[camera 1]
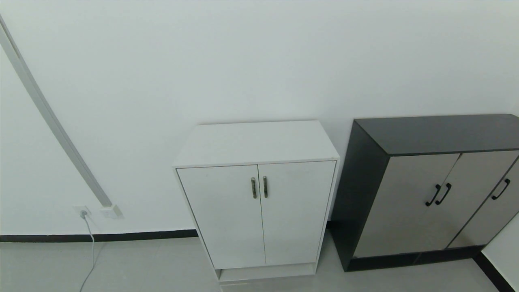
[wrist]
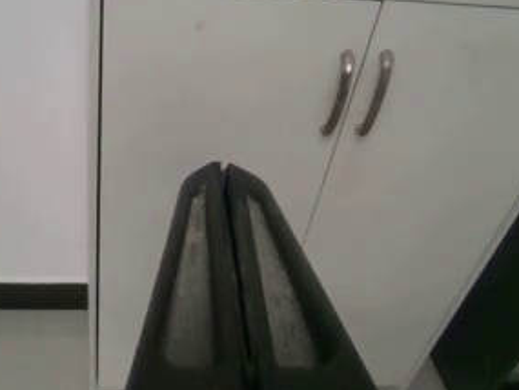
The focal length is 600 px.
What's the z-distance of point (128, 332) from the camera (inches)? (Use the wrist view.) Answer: ~29.5 inches.
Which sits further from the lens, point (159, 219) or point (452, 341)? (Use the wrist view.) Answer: Point (452, 341).
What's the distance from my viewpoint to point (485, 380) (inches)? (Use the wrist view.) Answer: ~41.1 inches.
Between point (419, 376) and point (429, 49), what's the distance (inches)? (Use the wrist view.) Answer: ~29.9 inches.
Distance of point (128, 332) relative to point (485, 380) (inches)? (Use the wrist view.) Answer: ~24.7 inches.
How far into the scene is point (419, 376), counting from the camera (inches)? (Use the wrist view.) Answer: ~45.6 inches.
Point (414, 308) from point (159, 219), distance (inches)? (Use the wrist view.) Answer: ~15.9 inches.
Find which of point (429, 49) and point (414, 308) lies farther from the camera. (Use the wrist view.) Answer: Point (414, 308).
